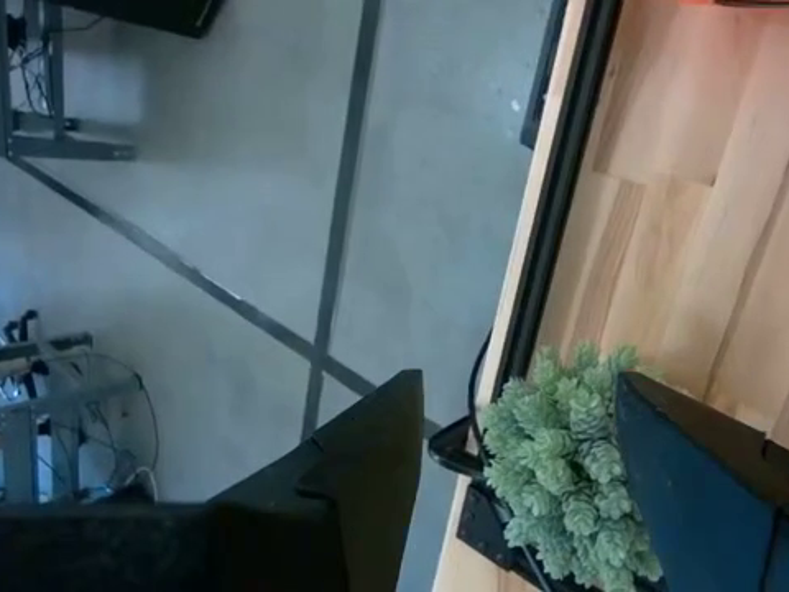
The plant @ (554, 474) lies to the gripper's right.
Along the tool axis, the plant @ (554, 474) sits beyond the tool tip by 0.145 metres.
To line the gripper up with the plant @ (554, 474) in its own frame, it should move 0.034 metres right and 0.133 metres down.
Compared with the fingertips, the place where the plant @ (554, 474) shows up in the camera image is lower.
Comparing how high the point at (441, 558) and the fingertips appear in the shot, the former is lower.
